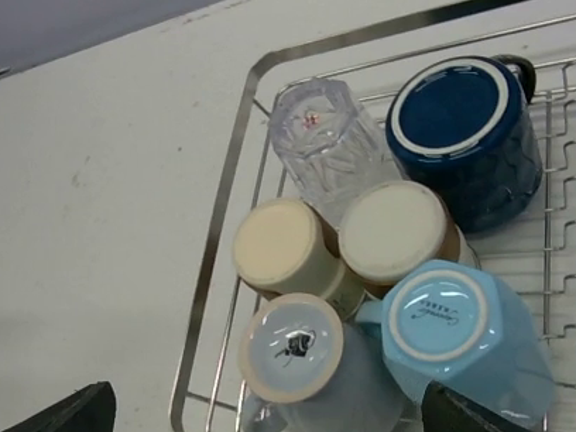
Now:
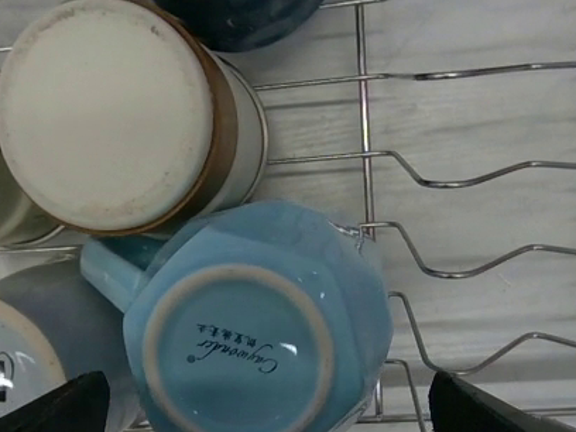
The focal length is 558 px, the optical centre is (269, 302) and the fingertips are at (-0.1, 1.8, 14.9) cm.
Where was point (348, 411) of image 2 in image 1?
[492, 348]
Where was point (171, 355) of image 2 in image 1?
[403, 314]
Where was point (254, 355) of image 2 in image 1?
[447, 316]
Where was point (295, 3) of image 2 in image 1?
[503, 204]
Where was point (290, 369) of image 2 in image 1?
[464, 323]
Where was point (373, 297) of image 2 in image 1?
[522, 310]
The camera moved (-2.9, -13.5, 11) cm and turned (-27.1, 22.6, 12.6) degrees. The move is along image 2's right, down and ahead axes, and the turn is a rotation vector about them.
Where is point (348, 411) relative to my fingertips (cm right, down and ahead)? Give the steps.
Match in image 1: (492, 348)
Lens distortion: small
With the camera's turn undone = (492, 348) rotated by (27.1, -22.6, -12.6) degrees = (242, 50)
Parallax in y = 50 - 411 = -361 px
Pixels from centre = 50 - 302 = -252 px
Depth = (focal length * move down - pixels from centre * move ahead) / parallax = (558 * (-13.5) - (-252) * 11) / (-361) = (-7533 - (-2772)) / (-361) = -4761 / (-361) = 13.2 cm
Right of the camera = (x - centre x) * depth / focal length = (348 - 269) * 13.2 / 558 = 1.9 cm
Down from the camera = (y - centre y) * depth / focal length = (411 - 302) * 13.2 / 558 = 2.6 cm
From the fingertips = (right, down, depth) - fingertips = (1.9, 2.6, 13.2) - (-0.1, 1.8, 14.9) = (2.0, 0.8, -1.7) cm
Between the fingers? maybe
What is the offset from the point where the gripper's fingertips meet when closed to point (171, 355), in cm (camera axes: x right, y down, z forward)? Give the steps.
Match in image 1: (403, 314)
Lens distortion: small
With the camera's turn undone = (403, 314) rotated by (27.1, -22.6, -12.6) degrees = (147, 24)
Parallax in y = 24 - 355 = -331 px
Pixels from centre = 24 - 302 = -278 px
Depth = (focal length * move down - pixels from centre * move ahead) / parallax = (558 * (-13.5) - (-278) * 11) / (-331) = (-7533 - (-3058)) / (-331) = -4475 / (-331) = 13.5 cm
Right of the camera = (x - centre x) * depth / focal length = (171 - 269) * 13.5 / 558 = -2.4 cm
Down from the camera = (y - centre y) * depth / focal length = (355 - 302) * 13.5 / 558 = 1.3 cm
From the fingertips = (right, down, depth) - fingertips = (-2.4, 1.3, 13.5) - (-0.1, 1.8, 14.9) = (-2.3, -0.5, -1.4) cm
Between the fingers? maybe
